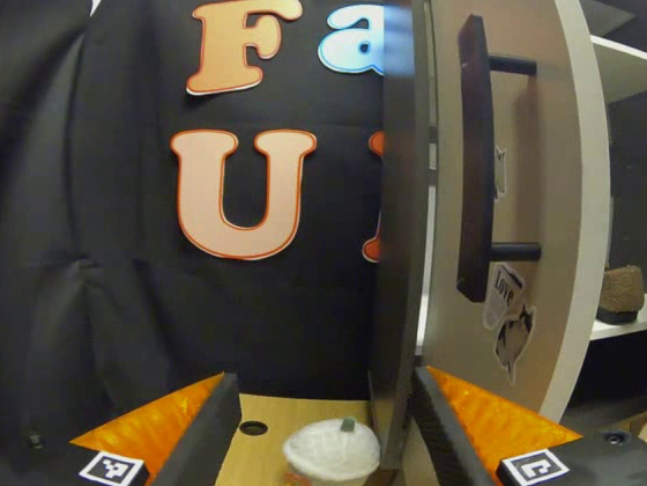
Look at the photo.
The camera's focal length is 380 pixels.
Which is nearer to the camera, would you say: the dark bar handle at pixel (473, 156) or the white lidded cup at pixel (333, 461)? the dark bar handle
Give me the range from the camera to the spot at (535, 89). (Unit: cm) 15.3 centimeters
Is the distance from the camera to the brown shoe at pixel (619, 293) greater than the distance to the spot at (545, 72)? yes
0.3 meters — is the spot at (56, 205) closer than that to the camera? no
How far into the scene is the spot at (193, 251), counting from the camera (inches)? 34.1 inches
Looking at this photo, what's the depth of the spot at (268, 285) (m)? 0.872 meters
